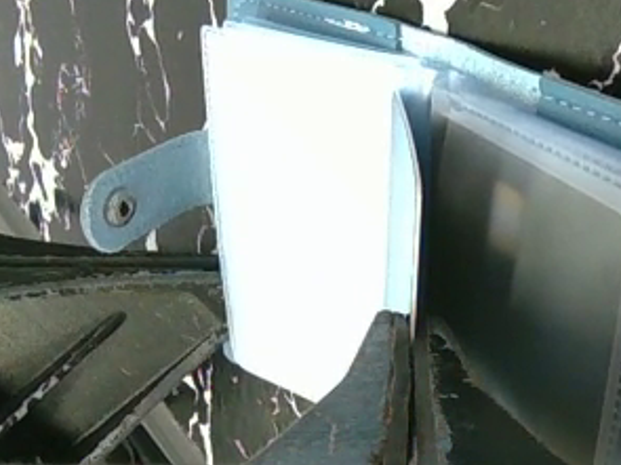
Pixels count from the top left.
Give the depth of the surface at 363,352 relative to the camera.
It's roughly 12.3 centimetres from the lens.
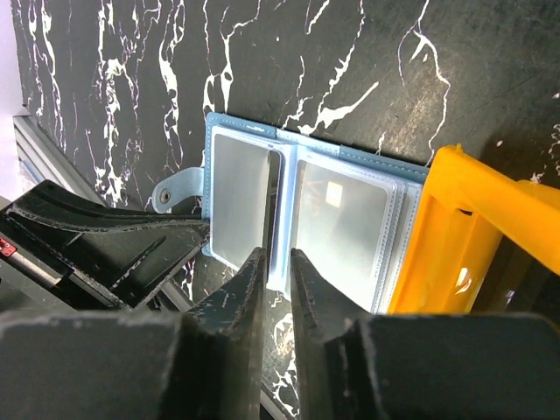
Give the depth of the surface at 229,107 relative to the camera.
It's roughly 21.5 centimetres from the lens.
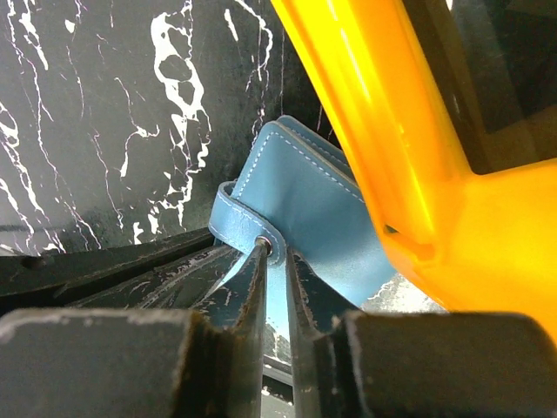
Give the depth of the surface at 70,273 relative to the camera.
It's roughly 12.4 centimetres from the lens.
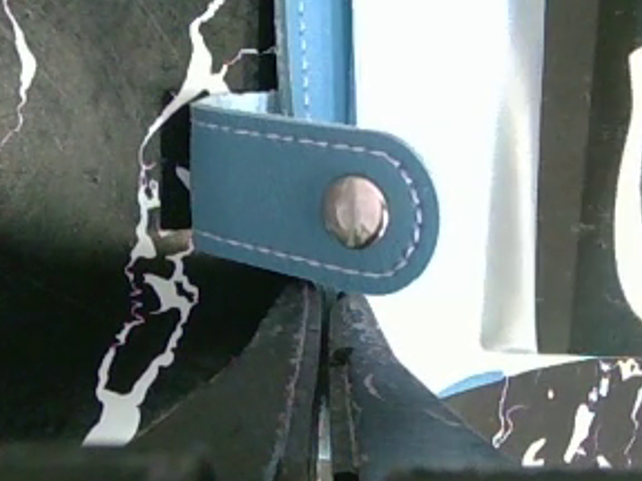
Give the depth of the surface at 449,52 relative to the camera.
It's roughly 15.1 centimetres from the lens.
